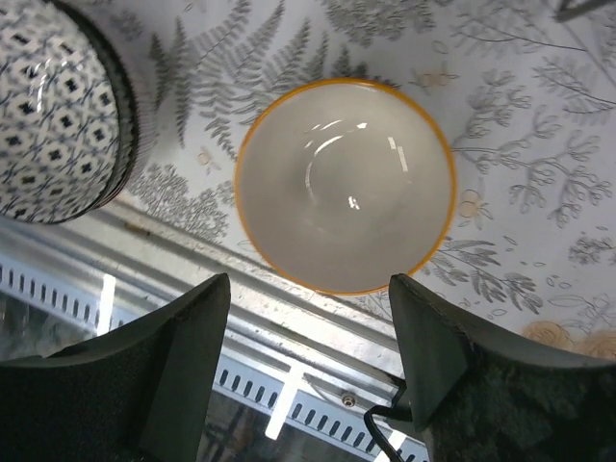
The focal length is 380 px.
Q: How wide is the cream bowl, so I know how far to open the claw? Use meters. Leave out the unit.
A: 0.110
